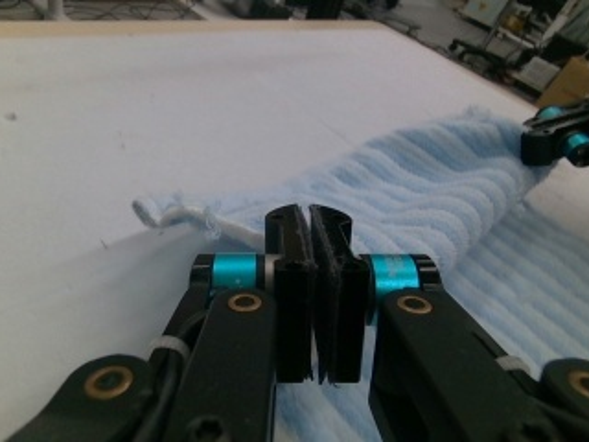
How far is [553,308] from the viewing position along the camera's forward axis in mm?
228

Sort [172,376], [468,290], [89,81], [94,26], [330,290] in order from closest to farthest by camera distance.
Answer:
1. [172,376]
2. [330,290]
3. [468,290]
4. [89,81]
5. [94,26]

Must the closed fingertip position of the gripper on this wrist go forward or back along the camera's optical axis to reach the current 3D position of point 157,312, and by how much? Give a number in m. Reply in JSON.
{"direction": "forward", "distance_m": 0.033}

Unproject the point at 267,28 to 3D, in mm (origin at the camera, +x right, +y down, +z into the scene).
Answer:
(-29, -207, 428)

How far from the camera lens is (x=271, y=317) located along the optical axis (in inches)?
2.66

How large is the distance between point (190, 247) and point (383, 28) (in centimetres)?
52.8

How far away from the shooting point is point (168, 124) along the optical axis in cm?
24.0

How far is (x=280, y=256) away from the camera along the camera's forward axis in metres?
0.086

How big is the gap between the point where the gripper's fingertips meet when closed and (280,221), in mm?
17

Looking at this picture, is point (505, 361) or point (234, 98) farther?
point (234, 98)

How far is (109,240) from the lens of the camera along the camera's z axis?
6.44 inches

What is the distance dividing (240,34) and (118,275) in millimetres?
315

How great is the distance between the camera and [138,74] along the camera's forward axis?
273mm

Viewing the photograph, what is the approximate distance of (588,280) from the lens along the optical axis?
25.8 centimetres

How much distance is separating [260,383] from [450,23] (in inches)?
171.96

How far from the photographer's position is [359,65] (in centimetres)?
43.0

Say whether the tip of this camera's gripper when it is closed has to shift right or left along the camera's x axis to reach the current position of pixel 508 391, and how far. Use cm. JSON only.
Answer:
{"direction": "right", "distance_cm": 2.7}

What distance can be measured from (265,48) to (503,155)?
0.240 metres

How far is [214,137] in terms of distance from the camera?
0.245m

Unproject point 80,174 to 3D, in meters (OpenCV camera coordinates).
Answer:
(-0.104, -0.023, 0.185)

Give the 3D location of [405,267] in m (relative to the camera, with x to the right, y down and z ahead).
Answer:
(0.023, 0.010, 0.084)

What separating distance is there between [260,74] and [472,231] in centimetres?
21.6

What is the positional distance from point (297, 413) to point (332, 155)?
0.179m

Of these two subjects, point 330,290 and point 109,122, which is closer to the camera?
point 330,290

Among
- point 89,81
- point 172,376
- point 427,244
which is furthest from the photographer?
point 89,81

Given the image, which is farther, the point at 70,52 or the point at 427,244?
the point at 70,52

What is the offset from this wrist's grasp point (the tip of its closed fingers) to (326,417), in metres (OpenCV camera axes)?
(0.009, 0.058, 0.019)
